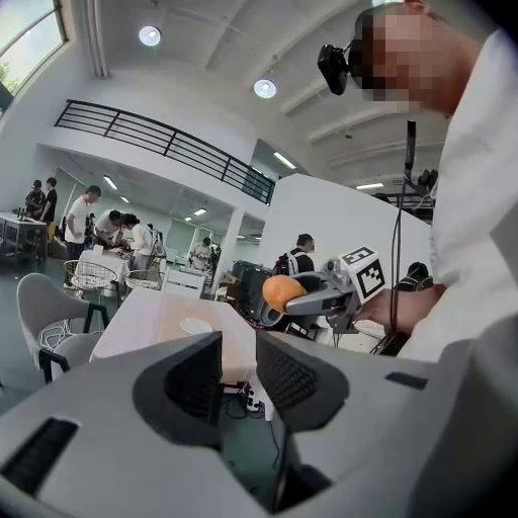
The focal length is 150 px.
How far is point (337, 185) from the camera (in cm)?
260.0
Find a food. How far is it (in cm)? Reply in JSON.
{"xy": [280, 292], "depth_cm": 25.6}
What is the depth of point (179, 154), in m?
3.014
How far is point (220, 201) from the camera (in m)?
3.754
